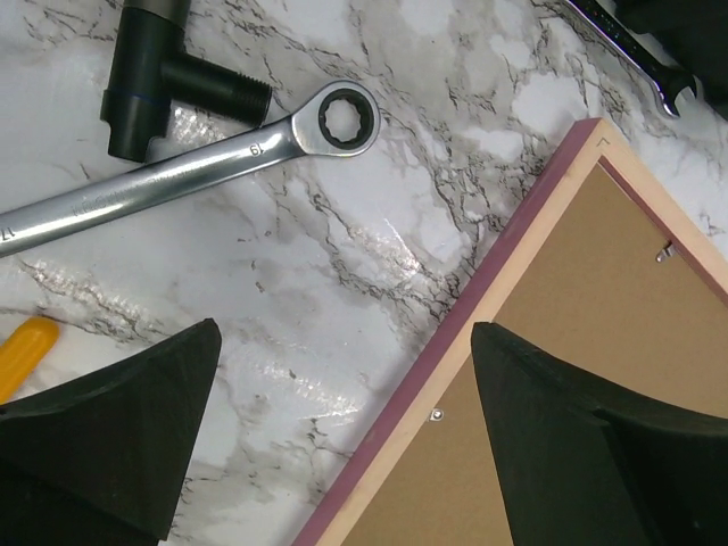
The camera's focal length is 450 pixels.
The distance separating the wrench at (x=302, y=133) from the fingertips is 110 mm.
The distance separating the yellow handle at (x=31, y=341) from the fingertips is 145 mm.
